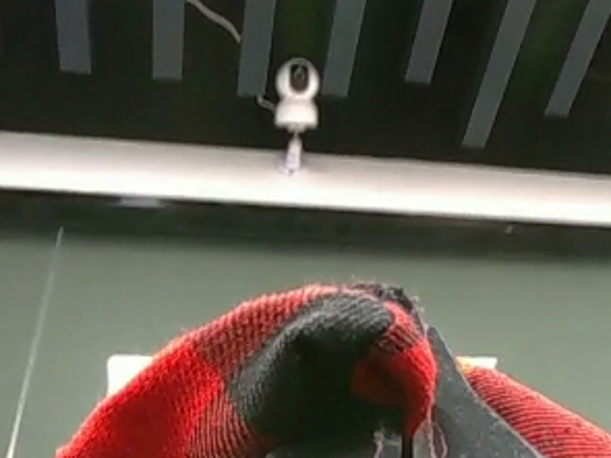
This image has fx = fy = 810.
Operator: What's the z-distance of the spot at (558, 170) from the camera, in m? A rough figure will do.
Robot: 2.0 m
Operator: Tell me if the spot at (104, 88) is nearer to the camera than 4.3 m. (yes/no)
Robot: Yes
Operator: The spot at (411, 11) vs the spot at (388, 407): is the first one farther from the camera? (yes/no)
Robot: Yes
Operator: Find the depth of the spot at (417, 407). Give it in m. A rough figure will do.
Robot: 0.1 m
